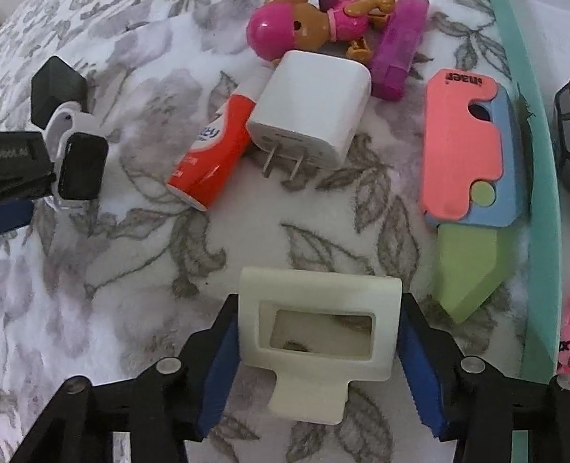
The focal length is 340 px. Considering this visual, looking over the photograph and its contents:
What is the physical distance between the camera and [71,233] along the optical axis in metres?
0.170

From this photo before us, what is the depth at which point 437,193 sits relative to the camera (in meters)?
0.110

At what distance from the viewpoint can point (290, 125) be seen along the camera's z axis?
0.406ft

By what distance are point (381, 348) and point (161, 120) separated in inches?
6.36

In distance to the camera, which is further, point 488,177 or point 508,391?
point 488,177

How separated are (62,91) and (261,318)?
0.192 meters

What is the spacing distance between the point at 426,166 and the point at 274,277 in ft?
0.227

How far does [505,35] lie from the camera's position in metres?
0.128

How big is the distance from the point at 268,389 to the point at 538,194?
0.429 feet

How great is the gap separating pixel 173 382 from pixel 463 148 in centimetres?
12.2

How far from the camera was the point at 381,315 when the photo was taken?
0.098 m

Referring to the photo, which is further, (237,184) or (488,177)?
(237,184)

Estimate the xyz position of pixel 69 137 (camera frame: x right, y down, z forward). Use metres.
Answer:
(-0.108, -0.044, 0.137)

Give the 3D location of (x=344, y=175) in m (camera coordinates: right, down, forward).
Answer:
(0.025, -0.024, 0.140)

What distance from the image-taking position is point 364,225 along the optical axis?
0.434ft

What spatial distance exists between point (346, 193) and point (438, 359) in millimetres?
80

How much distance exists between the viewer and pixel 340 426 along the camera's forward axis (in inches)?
4.42

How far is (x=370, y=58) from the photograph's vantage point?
0.144 metres

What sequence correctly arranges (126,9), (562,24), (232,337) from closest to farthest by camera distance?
(232,337) < (562,24) < (126,9)

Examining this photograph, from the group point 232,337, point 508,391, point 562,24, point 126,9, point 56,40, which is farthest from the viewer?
point 56,40

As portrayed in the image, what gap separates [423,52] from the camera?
0.149 meters

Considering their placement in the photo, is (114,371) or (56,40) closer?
(114,371)

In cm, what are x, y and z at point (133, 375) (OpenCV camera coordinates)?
(-7.3, 6.8, 13.8)
